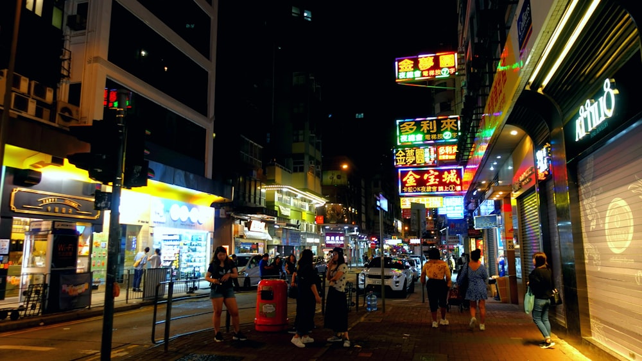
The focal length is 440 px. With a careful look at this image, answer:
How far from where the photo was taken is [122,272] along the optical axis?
1652 centimetres

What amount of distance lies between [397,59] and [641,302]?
50.5 ft

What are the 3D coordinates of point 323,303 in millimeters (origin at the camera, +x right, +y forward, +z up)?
(58, 11320, -3161)

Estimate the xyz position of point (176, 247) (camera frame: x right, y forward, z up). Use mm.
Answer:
(-8131, 24797, -3750)

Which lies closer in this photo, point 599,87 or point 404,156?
point 599,87

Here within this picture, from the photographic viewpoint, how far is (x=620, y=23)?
5344 mm

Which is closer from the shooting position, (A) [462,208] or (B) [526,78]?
(B) [526,78]

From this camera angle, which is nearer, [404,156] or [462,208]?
[404,156]

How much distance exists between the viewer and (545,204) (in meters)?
10.1

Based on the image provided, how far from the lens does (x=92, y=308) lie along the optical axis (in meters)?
13.5

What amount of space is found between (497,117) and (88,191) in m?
15.4

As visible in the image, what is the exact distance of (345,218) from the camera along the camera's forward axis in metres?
63.4

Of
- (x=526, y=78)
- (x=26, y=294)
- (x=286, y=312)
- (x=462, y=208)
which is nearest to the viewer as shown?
(x=526, y=78)

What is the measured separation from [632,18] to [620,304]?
3924mm

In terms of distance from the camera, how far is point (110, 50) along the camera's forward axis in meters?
18.6

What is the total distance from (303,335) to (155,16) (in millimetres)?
19042

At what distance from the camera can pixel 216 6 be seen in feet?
92.4

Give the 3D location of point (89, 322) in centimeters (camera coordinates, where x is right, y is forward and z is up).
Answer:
(-618, 1178, -380)

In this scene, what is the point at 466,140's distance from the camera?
18344 millimetres

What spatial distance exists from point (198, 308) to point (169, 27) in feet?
51.1

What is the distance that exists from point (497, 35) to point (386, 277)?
10.6 meters

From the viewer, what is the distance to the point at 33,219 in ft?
50.6

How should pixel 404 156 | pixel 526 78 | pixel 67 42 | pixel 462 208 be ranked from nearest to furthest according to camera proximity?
pixel 526 78, pixel 67 42, pixel 404 156, pixel 462 208
